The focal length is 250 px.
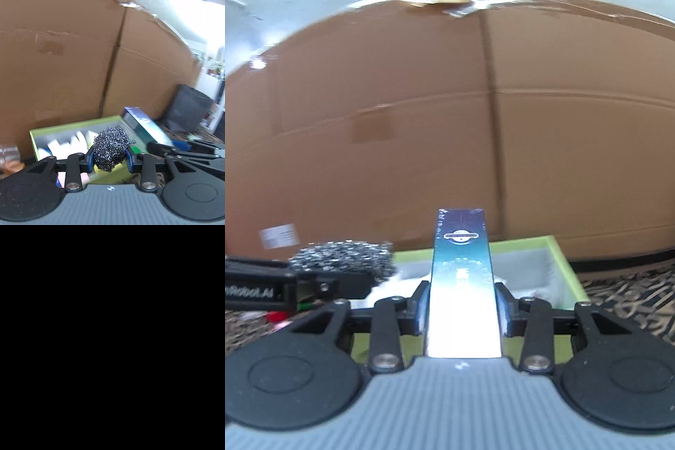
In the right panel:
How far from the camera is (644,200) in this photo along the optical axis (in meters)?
0.34

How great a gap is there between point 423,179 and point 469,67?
0.563 ft

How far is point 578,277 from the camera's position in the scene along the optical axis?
394 millimetres

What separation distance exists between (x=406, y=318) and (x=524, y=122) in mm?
309

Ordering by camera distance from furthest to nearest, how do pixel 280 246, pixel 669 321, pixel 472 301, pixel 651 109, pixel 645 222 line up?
pixel 280 246
pixel 645 222
pixel 651 109
pixel 669 321
pixel 472 301

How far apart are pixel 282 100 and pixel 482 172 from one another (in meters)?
0.34

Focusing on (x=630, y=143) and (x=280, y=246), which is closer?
(x=630, y=143)

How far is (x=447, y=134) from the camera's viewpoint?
338 millimetres

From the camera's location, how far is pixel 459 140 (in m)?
0.34

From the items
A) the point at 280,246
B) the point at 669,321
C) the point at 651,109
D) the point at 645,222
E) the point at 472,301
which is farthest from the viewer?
the point at 280,246

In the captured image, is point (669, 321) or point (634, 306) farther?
point (634, 306)

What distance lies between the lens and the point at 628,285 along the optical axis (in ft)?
1.12

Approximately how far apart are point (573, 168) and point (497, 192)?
119 mm

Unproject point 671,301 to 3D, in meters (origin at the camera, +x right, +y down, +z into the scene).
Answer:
(0.343, 0.121, 0.276)

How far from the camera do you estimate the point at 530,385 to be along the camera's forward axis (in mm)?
48

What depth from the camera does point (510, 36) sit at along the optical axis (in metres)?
0.28

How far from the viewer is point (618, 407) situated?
33 millimetres

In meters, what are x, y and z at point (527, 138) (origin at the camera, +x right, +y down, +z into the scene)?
(0.105, -0.118, 0.326)

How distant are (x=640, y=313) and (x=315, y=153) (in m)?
0.54

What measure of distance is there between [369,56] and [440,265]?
1.058 feet

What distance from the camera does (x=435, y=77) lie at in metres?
0.31

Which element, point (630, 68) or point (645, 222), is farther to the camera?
point (645, 222)

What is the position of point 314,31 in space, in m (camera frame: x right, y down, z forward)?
(-0.217, -0.299, 0.275)
